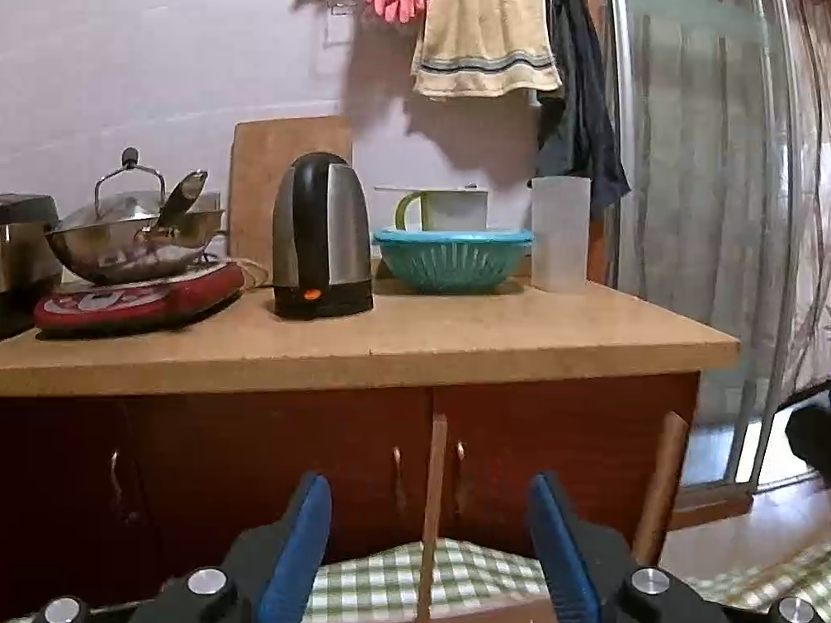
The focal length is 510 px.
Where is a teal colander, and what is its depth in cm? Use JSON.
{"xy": [452, 256], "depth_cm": 81.6}
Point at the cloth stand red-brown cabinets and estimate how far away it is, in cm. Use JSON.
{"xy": [282, 469], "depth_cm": 57.7}
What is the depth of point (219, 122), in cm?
95.1
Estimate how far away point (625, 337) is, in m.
0.60
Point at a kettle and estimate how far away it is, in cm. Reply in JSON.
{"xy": [323, 235], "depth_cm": 65.5}
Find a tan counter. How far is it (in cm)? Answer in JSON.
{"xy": [348, 346], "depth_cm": 56.2}
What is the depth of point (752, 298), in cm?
147.2
